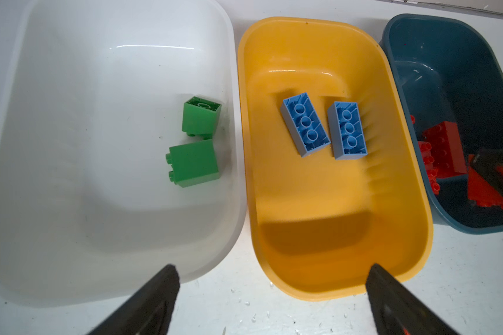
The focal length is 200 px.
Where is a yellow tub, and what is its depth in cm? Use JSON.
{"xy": [310, 202], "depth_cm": 22.4}
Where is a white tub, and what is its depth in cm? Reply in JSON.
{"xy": [52, 81], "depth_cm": 17.0}
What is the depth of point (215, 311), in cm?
18.4
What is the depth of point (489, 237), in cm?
26.3
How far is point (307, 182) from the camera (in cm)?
22.9
